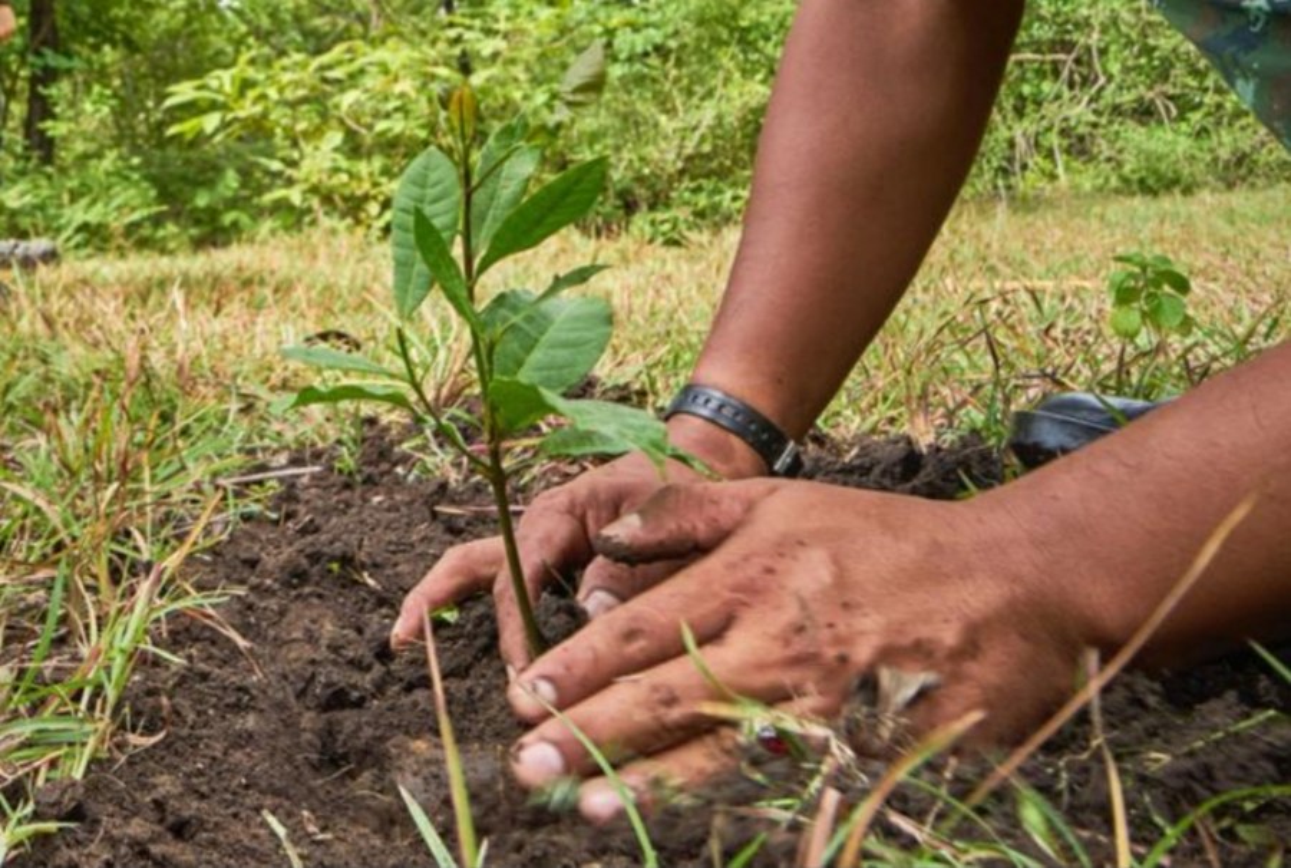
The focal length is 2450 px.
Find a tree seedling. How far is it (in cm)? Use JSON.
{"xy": [508, 324], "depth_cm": 86.3}
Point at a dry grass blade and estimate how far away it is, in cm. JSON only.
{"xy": [1121, 654], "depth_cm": 74.9}
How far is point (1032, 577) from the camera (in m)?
0.833
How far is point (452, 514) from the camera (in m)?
1.231
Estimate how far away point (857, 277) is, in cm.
112.9
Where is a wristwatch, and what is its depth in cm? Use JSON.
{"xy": [740, 426], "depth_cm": 106.4}
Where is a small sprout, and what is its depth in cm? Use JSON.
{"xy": [1149, 296], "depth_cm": 134.3}
